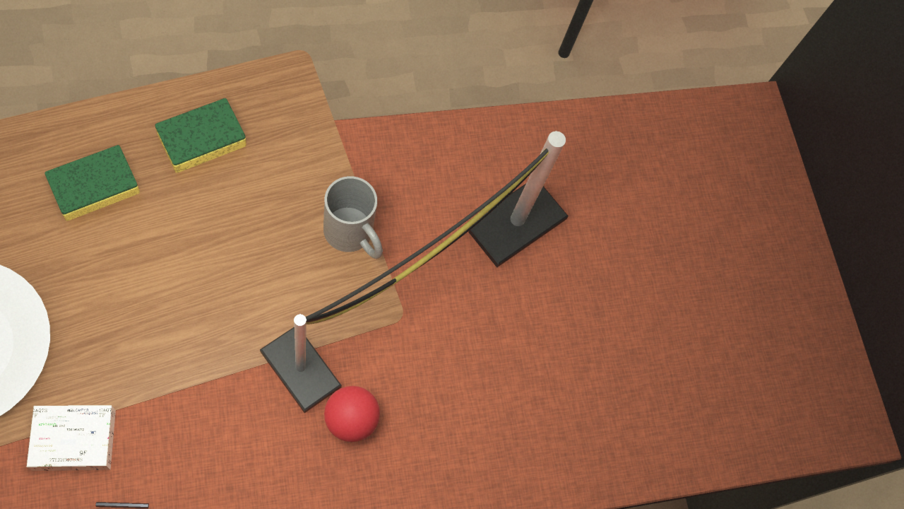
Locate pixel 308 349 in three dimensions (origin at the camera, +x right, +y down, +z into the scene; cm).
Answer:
(-17.8, 11.8, 123.5)

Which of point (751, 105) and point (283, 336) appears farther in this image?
point (751, 105)

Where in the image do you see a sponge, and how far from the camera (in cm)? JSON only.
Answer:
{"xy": [92, 182], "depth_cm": 126.4}

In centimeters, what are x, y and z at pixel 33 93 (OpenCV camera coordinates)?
(-90.9, -34.9, 216.2)

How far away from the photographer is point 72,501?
3.764 ft

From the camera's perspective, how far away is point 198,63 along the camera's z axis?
7.364 ft

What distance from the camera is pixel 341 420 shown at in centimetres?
116.4

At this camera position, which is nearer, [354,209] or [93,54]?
[354,209]

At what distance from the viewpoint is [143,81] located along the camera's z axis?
220.9 cm

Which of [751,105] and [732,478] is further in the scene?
[751,105]

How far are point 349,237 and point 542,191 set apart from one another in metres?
0.280

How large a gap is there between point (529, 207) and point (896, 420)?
560 millimetres

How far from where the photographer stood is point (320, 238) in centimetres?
130.8

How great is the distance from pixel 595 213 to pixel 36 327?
73.7 cm

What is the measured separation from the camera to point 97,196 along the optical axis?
49.55 inches

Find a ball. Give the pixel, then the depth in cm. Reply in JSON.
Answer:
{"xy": [352, 413], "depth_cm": 116.3}

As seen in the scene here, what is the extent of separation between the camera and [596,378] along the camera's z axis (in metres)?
1.290

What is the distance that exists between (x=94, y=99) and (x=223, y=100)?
0.174m

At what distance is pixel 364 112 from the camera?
88.83 inches
